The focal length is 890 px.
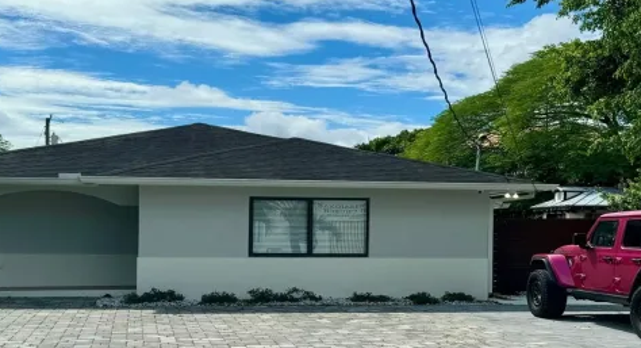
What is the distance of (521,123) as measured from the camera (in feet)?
130

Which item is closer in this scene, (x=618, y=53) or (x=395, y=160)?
(x=395, y=160)

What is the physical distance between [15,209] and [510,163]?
2471 cm

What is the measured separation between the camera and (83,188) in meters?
17.9

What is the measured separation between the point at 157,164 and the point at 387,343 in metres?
7.58

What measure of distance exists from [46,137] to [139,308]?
124 ft

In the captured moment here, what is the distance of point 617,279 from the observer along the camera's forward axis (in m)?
12.9

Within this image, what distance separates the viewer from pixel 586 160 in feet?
125

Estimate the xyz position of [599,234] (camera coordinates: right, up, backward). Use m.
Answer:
(4.37, -0.95, -13.80)

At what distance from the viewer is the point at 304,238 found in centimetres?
1781

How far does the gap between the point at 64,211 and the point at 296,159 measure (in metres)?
5.72

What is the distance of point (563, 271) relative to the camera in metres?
14.6

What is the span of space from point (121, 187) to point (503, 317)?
7.94 m

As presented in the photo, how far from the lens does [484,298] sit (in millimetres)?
18467

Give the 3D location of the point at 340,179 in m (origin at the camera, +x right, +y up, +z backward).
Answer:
(0.38, -0.11, -17.27)

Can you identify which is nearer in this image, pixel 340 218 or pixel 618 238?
pixel 618 238

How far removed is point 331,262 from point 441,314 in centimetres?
291

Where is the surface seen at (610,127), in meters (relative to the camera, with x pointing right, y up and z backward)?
(10.81, 1.70, -33.12)

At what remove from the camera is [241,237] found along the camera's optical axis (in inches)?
688

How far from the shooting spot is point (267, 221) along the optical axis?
17705 millimetres

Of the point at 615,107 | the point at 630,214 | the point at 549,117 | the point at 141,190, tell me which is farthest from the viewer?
the point at 549,117

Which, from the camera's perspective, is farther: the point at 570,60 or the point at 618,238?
the point at 570,60

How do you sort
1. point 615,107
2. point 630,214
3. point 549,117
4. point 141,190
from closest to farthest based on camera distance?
point 630,214 → point 141,190 → point 615,107 → point 549,117
